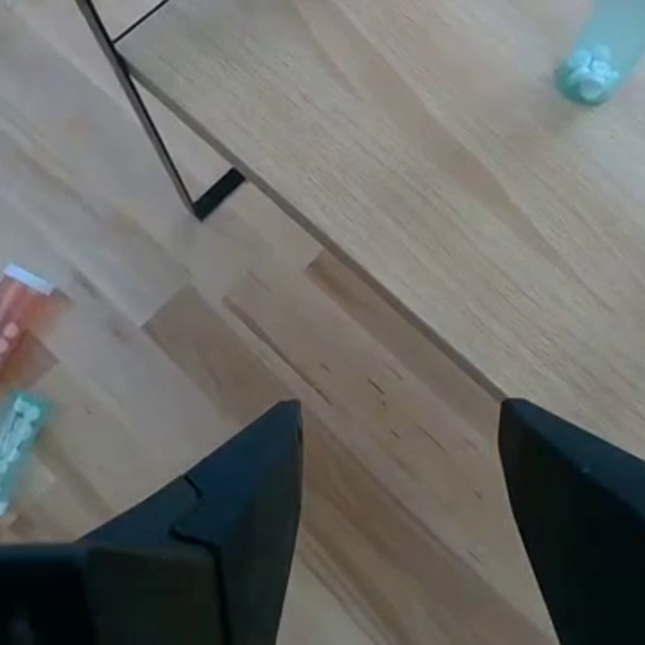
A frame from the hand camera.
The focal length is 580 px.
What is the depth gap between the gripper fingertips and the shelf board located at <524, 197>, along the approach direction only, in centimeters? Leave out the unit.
11.9

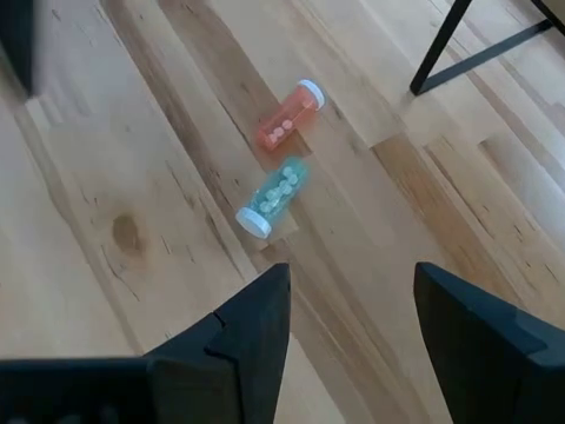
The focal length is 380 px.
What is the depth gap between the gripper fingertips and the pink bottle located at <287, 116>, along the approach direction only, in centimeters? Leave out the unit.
23.2

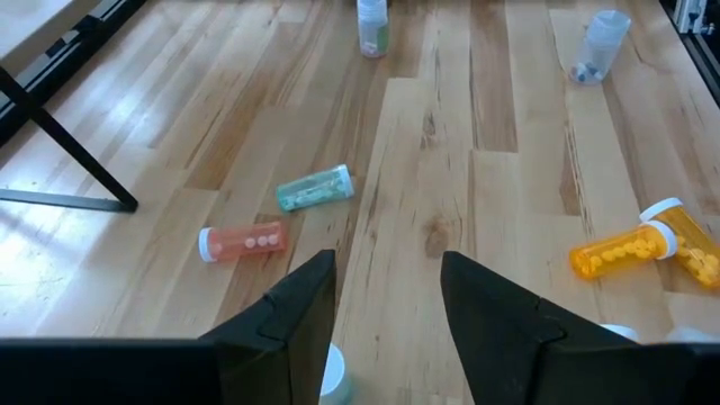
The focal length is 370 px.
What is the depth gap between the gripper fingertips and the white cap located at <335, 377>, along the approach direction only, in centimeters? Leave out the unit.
4.1

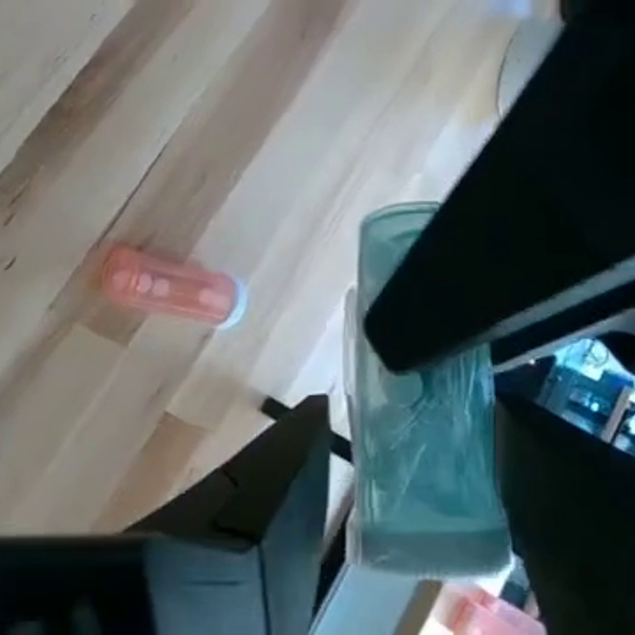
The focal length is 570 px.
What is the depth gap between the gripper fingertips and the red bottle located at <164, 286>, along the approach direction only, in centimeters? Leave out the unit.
14.8

